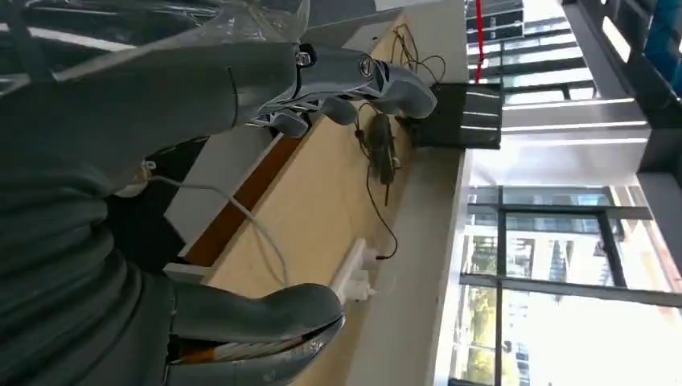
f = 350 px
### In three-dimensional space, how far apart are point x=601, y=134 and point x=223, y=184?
444.3 centimetres.

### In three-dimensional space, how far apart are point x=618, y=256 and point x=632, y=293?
48.5 centimetres.

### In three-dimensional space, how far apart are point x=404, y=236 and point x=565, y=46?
637.6 centimetres.

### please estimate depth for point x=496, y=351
378.7 centimetres.

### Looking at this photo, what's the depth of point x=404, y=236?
114.4 centimetres.

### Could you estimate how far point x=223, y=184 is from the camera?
145.4 centimetres.

